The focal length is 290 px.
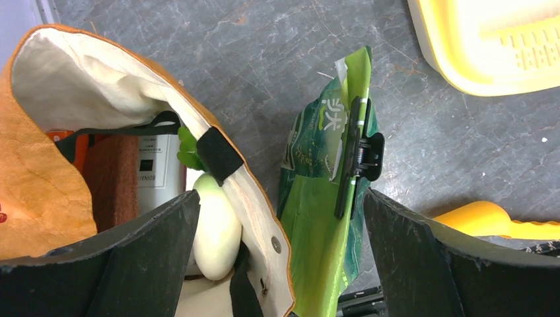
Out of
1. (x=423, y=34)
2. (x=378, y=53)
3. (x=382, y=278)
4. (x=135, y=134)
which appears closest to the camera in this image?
(x=382, y=278)

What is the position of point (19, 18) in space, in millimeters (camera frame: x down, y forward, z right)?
(-211, 427, -399)

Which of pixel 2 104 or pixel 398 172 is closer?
pixel 2 104

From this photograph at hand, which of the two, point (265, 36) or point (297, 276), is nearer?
point (297, 276)

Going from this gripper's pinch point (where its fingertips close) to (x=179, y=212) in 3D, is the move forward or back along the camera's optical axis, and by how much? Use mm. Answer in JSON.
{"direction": "back", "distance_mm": 31}

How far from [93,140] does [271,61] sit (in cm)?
25.4

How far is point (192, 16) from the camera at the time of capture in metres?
0.41

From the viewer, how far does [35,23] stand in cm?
42.4

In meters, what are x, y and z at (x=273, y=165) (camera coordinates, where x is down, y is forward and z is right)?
(0.009, 0.425, -0.017)

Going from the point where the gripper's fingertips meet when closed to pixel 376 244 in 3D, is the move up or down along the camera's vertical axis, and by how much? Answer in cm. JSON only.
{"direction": "down", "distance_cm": 2.0}

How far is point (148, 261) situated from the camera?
0.303 ft

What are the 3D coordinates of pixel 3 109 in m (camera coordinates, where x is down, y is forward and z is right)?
(-0.029, 0.169, -0.168)

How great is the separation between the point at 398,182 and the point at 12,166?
16.81 inches

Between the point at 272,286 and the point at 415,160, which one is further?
the point at 415,160

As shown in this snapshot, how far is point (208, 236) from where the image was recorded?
279 millimetres

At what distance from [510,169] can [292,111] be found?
1.089 feet

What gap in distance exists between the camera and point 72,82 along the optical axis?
218 mm

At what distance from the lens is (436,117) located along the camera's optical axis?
0.41 metres

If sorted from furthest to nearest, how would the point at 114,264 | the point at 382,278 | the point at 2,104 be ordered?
the point at 2,104 → the point at 382,278 → the point at 114,264

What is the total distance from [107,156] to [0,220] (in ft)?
0.34

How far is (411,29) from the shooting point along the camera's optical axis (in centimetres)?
40.8

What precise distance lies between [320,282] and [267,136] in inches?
9.46

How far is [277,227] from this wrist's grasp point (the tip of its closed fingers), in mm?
67

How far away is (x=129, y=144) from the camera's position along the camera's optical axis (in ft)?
1.00

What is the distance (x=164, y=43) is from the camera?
1.374 feet

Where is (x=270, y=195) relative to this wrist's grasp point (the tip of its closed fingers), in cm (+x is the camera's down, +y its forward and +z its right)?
(3.5, 27.8, -1.9)

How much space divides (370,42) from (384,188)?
0.21 m
